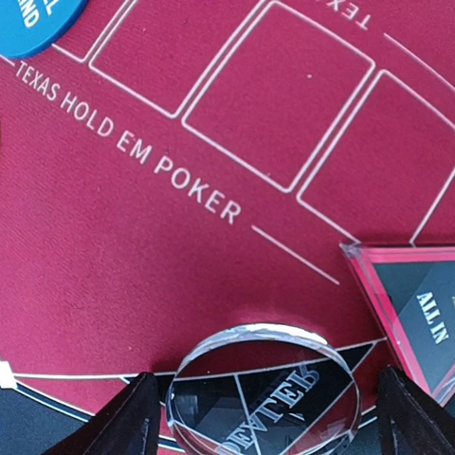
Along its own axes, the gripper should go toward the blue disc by 8.3 centimeters left and 11.5 centimeters up.
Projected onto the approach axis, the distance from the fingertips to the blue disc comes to 3.6 centimeters.
